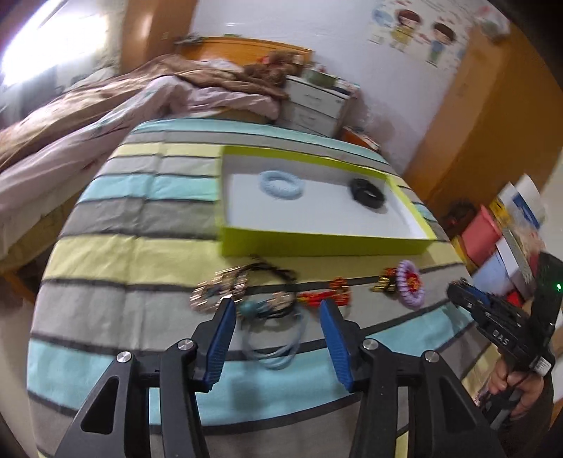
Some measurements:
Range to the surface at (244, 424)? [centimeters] ~9.9 centimetres
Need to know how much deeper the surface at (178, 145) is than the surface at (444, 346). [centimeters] ~11.3 centimetres
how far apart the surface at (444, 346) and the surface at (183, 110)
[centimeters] ~99.8 centimetres
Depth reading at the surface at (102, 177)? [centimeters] ~19.6 centimetres
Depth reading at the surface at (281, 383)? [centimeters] ~12.4 centimetres
